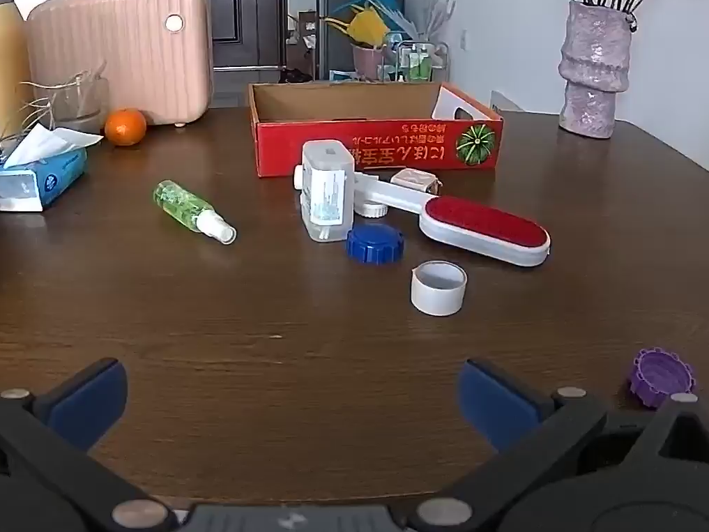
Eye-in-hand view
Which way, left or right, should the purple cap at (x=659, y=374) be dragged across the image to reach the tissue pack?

left

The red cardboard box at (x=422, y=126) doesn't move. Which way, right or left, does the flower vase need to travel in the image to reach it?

left

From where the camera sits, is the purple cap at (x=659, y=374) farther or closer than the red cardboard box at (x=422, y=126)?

closer

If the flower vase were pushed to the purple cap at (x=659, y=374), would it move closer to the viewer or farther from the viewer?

closer

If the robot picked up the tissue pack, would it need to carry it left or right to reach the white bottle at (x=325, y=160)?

right

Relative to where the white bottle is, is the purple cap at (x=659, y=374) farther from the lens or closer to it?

closer

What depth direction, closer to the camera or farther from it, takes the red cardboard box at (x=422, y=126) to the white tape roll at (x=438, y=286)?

closer

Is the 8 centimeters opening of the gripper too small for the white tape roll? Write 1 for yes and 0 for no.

0

